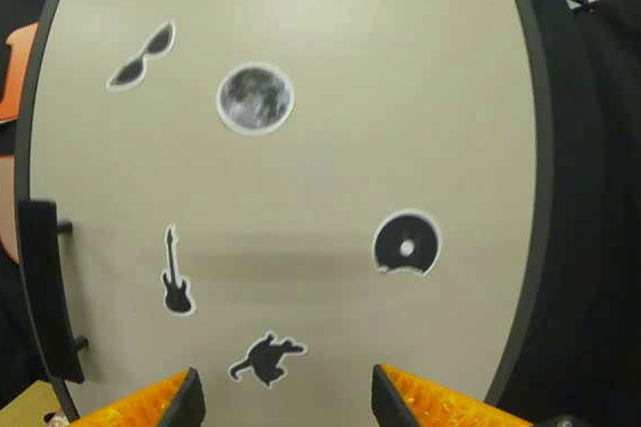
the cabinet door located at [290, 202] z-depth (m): 0.225
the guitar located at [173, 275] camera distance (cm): 23.1
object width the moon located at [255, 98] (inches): 2.0
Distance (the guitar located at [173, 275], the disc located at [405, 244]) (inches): 6.3
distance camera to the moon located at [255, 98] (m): 0.218
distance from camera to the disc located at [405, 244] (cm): 22.8
